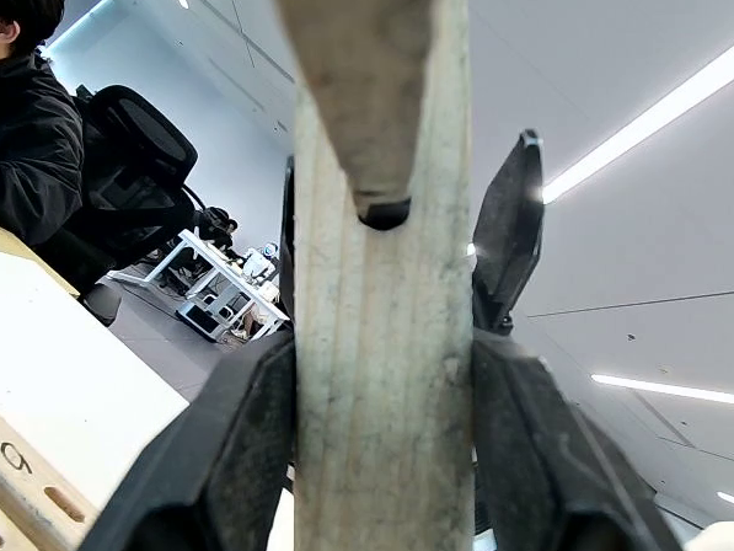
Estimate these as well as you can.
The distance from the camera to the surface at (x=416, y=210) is 80mm.
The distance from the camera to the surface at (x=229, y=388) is 65mm.
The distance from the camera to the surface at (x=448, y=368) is 78mm.
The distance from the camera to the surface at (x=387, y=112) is 58mm.
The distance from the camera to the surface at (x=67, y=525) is 210mm.
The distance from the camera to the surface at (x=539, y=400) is 60mm.
